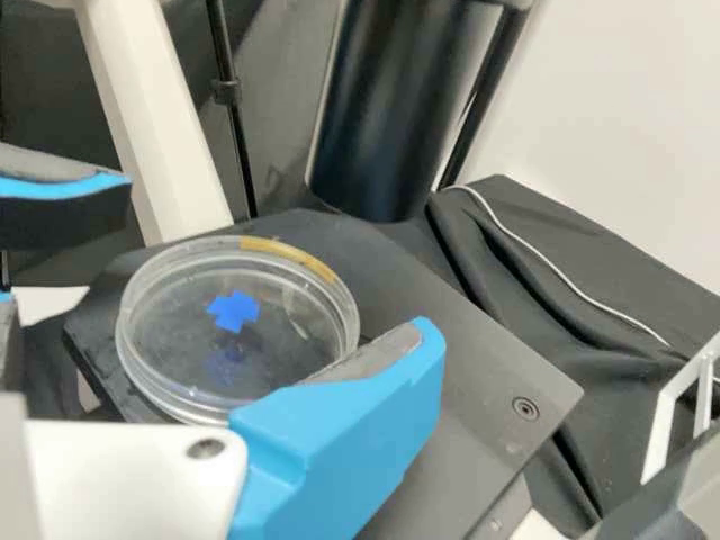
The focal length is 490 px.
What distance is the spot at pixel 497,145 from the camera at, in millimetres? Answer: About 973mm
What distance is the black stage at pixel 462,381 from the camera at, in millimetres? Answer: About 231mm
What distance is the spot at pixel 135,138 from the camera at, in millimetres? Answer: About 267mm
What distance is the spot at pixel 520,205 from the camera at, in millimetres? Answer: About 870mm
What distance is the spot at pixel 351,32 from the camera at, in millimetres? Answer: About 141mm
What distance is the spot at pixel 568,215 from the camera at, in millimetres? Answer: About 883mm
